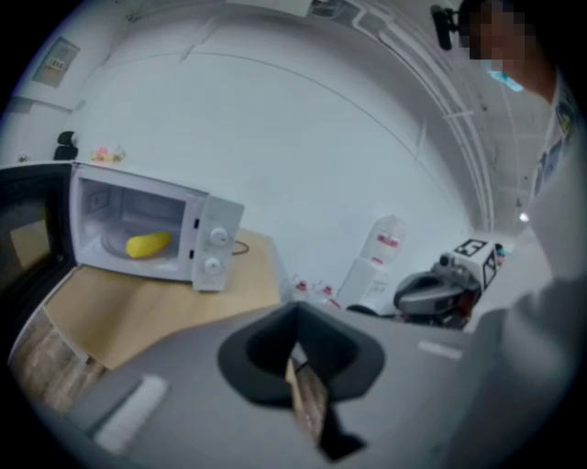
> What's the camera's distance to the point at x=202, y=137? [meters] A rough figure will do.
0.77
> Say which is nearer to the lens: the point at x=182, y=158 or the point at x=369, y=158.
point at x=182, y=158
> How far back from the lens is the point at x=197, y=236? [meters] A rough figure will do.
0.27
> What's the range from the camera to the point at x=275, y=222? [meters] A rough figure will do.
1.04
> What is the distance between the camera and the point at x=195, y=133? [meters] A rough figure will do.
0.74
